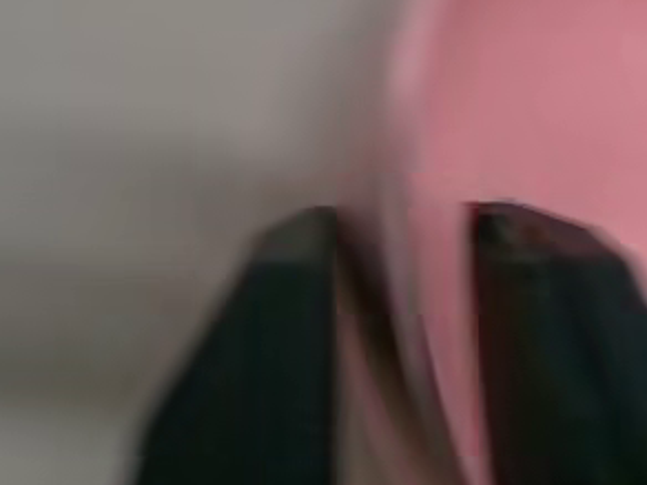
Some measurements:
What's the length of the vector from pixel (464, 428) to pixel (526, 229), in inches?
0.8 in
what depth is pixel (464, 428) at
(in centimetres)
8.6 cm
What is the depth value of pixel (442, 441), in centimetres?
8.6 cm
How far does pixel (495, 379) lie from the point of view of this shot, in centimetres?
8.5 cm
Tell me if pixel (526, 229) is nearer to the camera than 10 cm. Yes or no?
yes
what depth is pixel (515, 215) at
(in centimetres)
8.7 cm
